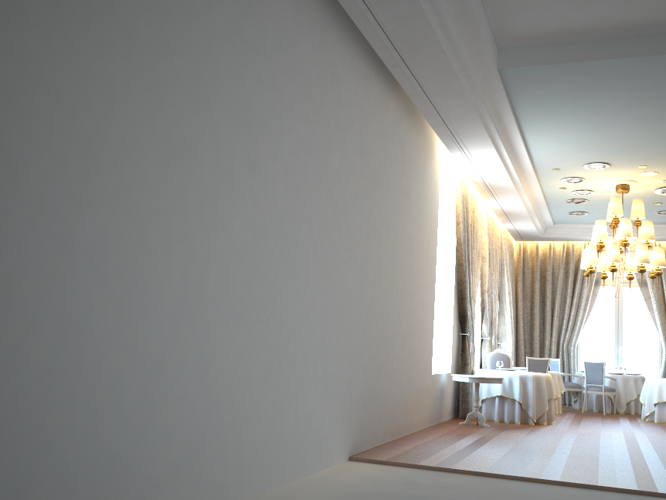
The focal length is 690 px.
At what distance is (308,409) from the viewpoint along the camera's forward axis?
595cm

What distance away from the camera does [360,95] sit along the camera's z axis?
7.15 m

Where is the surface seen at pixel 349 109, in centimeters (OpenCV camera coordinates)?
(17, -140, 686)

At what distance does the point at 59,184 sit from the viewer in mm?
3261

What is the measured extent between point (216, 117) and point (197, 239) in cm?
83

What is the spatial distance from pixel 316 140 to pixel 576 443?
18.5 ft

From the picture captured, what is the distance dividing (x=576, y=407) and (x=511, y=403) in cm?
478

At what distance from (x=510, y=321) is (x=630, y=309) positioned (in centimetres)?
882

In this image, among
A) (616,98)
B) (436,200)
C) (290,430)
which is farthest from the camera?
(436,200)

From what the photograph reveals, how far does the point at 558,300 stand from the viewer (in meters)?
17.0

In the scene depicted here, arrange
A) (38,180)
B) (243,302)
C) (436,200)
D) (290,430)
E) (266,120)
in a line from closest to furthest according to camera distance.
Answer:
(38,180) < (243,302) < (266,120) < (290,430) < (436,200)

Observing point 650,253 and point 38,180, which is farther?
point 650,253

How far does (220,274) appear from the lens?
460 centimetres

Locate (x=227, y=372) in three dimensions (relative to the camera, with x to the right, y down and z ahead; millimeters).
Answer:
(-718, 833, 4682)

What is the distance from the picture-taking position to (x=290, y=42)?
18.3 ft

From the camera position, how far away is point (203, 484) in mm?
4405

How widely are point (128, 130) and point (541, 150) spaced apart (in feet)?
27.0

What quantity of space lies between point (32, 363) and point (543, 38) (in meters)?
6.34

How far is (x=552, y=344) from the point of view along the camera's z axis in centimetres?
1678

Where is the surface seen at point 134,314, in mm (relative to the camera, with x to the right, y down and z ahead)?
(-1084, 354, 3765)

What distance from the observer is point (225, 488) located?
15.3ft

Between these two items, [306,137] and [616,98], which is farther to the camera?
[616,98]
